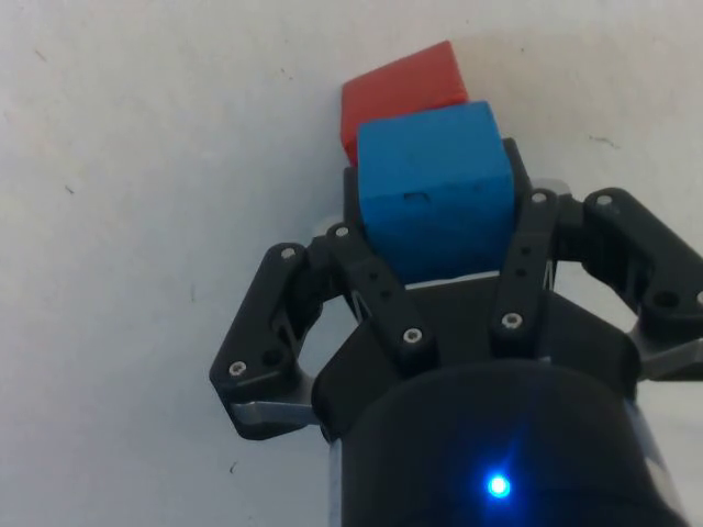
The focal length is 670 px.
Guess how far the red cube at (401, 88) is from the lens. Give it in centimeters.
26.8cm
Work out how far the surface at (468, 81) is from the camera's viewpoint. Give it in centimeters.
29.5cm
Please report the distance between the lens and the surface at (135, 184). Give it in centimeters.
33.0cm
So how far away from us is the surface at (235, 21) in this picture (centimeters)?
27.8cm
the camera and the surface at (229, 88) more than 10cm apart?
yep
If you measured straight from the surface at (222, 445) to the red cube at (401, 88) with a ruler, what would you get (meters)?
0.304m
